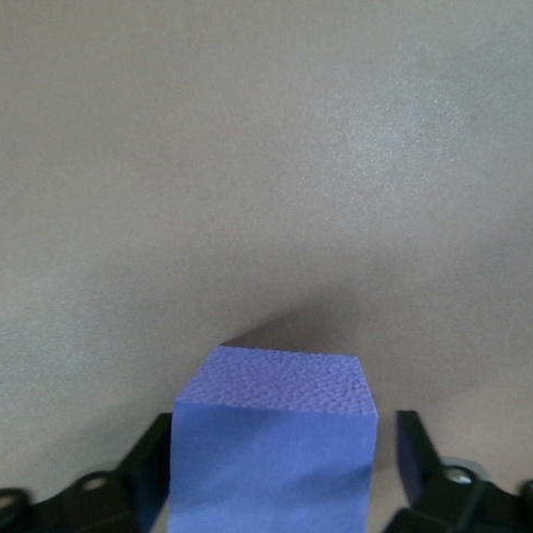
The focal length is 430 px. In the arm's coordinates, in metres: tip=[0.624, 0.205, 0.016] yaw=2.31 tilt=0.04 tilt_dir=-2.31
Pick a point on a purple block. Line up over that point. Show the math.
Purple block: pixel (273, 428)
Spot straight below the gripper: (288, 424)
Gap right in the image ~ -0.001 m
Gap up in the image ~ 0.016 m
Image right, in the arm's axes = (cos(yaw), sin(yaw)) = (cos(2.31), sin(2.31)) = (-0.674, 0.739)
Image up, in the arm's axes = (-sin(yaw), cos(yaw)) = (-0.739, -0.674)
Move = gap right * image right + gap up * image up = -0.001 * (-0.674, 0.739) + 0.016 * (-0.739, -0.674) = (-0.011, -0.012) m
Goal = tip + move = (0.624, 0.205) + (-0.011, -0.012) = (0.613, 0.193) m
Length of the move = sqrt((-0.011)**2 + (-0.012)**2) = 0.016 m
Lined up before the move (within 0.02 m)? 0.016 < 0.02, so yes
